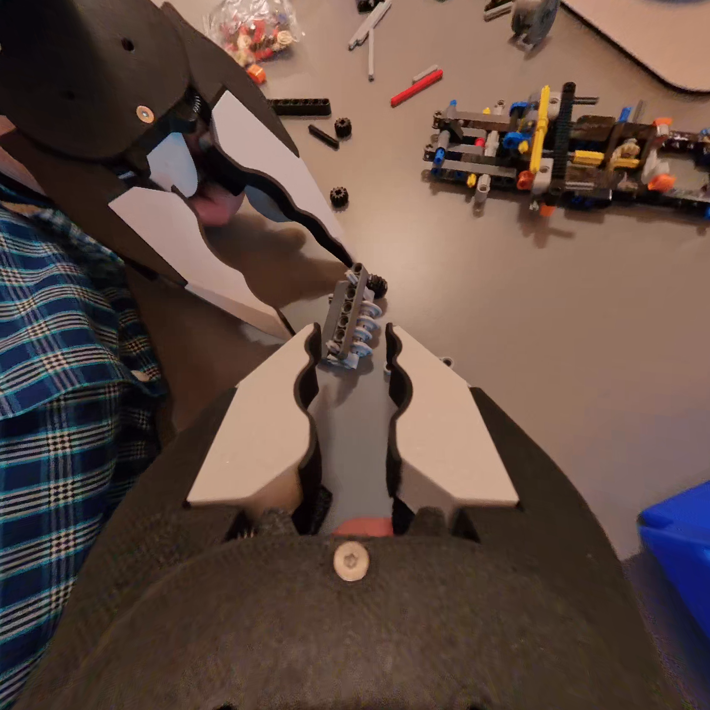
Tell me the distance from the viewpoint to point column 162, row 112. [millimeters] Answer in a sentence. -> In camera coordinates, point column 162, row 112 has a depth of 123 millimetres.
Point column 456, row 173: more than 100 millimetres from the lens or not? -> yes
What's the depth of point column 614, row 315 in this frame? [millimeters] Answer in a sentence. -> Point column 614, row 315 is at a depth of 172 millimetres.
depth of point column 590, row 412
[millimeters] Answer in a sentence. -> The distance between the lens and point column 590, row 412 is 160 millimetres.
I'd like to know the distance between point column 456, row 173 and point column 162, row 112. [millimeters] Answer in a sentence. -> Taking depth into account, point column 456, row 173 and point column 162, row 112 are 168 millimetres apart.
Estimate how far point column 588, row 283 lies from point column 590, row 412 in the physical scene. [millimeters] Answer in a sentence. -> A string stretched from point column 590, row 412 to point column 588, row 283 would measure 77 millimetres.
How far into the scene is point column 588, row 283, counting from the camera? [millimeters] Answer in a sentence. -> Measured from the camera, point column 588, row 283 is 179 millimetres away.
